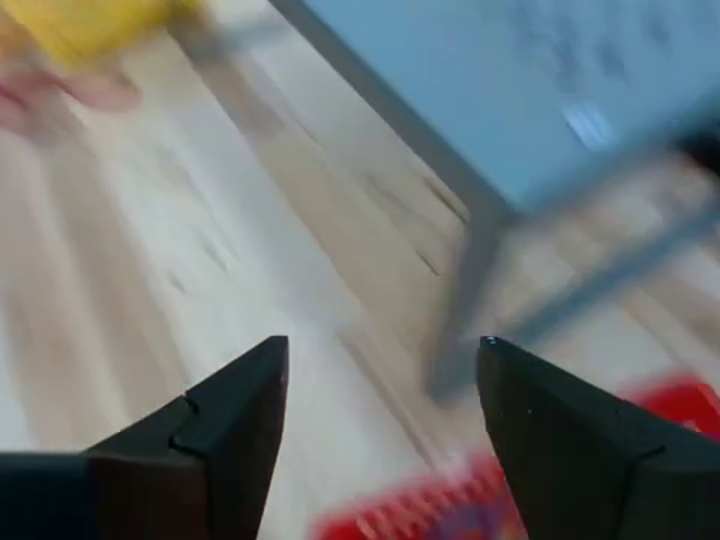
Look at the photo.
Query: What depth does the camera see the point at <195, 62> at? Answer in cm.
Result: 36.9 centimetres.
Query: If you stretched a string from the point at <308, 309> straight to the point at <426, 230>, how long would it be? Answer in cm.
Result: 8.4 centimetres.
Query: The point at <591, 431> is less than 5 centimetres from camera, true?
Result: No.
